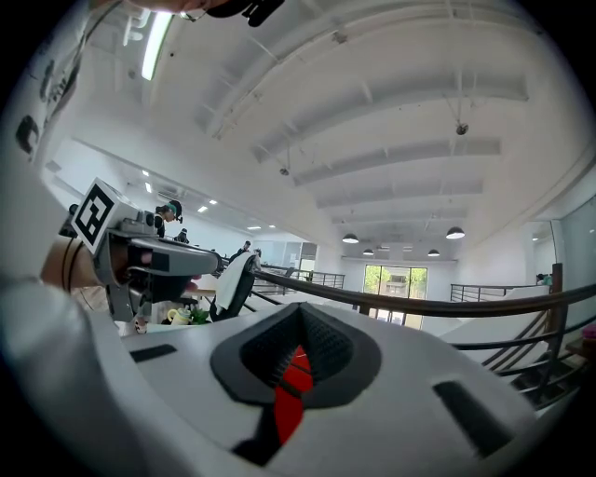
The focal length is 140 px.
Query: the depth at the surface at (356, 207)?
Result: Estimated at 17.0 ft.
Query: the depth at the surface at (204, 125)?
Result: Estimated at 7.1 ft.
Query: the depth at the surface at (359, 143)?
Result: Estimated at 8.6 ft.
